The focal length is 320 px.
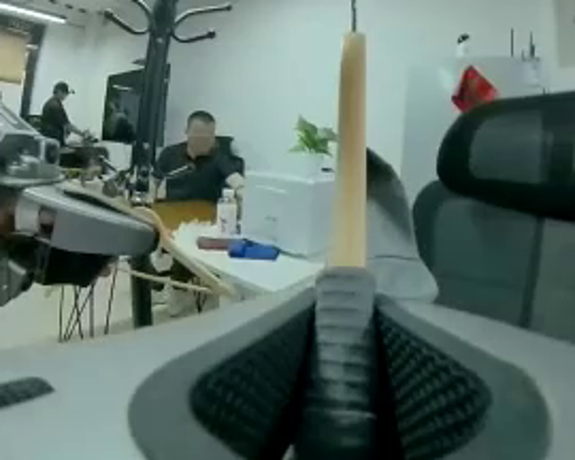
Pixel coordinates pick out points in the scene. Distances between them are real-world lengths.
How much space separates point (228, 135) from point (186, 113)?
0.64 meters

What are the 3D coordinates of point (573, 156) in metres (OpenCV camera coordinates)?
(0.354, -0.068, 0.298)

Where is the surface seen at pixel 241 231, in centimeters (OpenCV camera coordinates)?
(-16.3, 0.6, 118.5)

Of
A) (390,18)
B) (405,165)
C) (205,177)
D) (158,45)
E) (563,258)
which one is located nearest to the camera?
(563,258)

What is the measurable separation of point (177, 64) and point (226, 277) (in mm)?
2695

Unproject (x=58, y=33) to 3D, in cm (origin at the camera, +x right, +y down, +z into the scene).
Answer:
(-352.1, -255.5, 372.4)

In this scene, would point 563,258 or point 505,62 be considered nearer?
point 563,258

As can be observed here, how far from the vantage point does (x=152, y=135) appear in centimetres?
69.0

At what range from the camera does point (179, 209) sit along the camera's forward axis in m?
1.74

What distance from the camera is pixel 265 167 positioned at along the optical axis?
231.5 cm

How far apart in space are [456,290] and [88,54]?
552.3 cm

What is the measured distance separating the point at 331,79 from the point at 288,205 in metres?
1.21

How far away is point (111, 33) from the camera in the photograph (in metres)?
3.64

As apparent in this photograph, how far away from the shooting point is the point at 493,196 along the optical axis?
40.9 centimetres

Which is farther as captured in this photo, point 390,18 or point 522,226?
point 390,18

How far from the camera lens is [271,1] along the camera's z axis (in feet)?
6.72

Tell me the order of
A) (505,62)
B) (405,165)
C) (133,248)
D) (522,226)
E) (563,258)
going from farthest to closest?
(405,165)
(505,62)
(522,226)
(563,258)
(133,248)

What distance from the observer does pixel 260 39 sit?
2164 mm

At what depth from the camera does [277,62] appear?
2.10 metres

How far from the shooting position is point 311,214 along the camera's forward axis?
1017 millimetres

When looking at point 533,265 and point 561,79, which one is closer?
point 533,265

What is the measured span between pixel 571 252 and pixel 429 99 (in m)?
0.91

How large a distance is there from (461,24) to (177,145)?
1.85m
